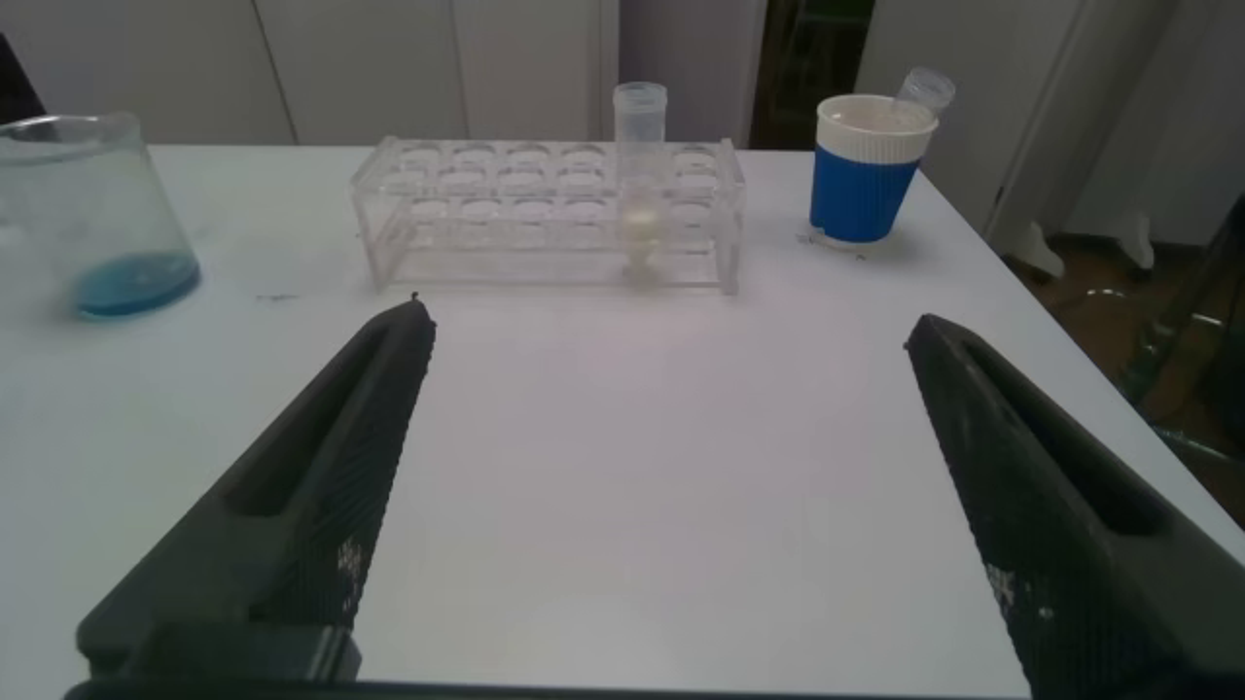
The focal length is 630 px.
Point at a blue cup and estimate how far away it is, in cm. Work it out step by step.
Pixel: (853, 216)
Endpoints: (868, 242), (878, 97)
Apparent size = √((878 − 868)² + (242 − 97)²) = 145 px
Real size ≈ 10.2 cm
Distance = focal length × real size / apparent size = 630 × 10.2 / 145 = 44.3 cm
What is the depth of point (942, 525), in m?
0.277
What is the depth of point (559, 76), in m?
1.097
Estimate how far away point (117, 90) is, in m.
1.190
